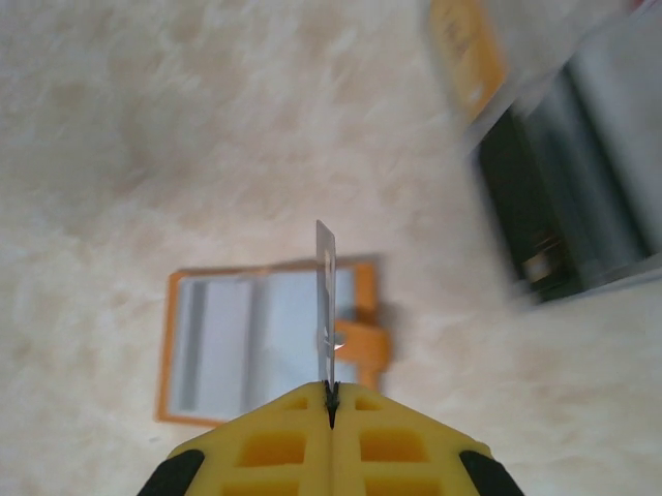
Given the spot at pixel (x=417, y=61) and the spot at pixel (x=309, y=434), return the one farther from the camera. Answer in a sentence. Looking at the spot at pixel (x=417, y=61) and the spot at pixel (x=309, y=434), the one further back is the spot at pixel (x=417, y=61).
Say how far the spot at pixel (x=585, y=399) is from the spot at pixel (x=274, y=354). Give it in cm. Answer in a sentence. The straight-line distance between the spot at pixel (x=585, y=399) and the spot at pixel (x=274, y=354) is 17.0 cm.
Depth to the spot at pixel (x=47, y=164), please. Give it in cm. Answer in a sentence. The depth at the spot at pixel (x=47, y=164) is 38.8 cm.
